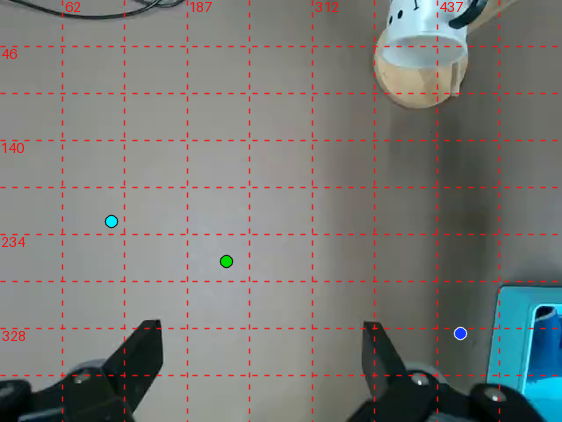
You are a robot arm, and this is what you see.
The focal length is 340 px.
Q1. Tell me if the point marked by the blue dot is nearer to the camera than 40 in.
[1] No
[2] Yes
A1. 2

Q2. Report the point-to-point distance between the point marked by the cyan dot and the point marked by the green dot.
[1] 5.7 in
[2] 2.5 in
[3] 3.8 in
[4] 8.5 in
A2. 4

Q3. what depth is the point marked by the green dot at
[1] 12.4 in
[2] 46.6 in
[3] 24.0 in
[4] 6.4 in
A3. 3

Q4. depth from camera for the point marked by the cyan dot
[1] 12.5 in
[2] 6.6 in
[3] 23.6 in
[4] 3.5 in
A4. 3

